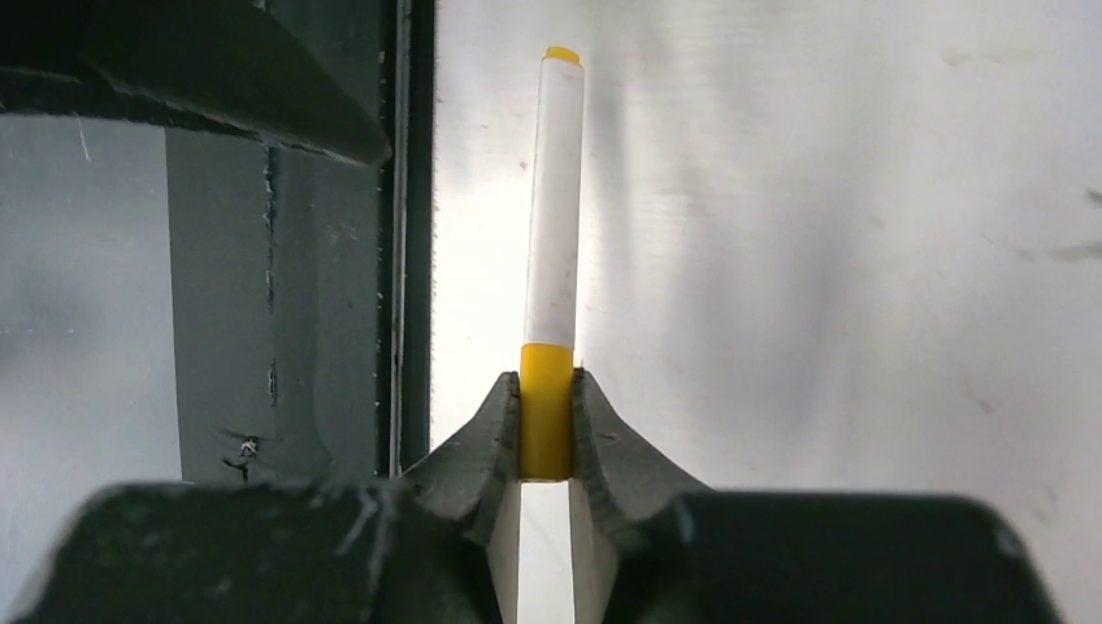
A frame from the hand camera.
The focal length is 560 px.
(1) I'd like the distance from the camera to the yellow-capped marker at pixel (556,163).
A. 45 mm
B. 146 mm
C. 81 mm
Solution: B
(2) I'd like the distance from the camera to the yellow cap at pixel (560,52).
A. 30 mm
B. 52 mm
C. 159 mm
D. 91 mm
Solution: C
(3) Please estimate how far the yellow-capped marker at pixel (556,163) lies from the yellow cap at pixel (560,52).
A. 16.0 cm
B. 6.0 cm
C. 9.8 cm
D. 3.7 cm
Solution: D
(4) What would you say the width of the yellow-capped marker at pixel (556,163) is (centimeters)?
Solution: 1.2 cm
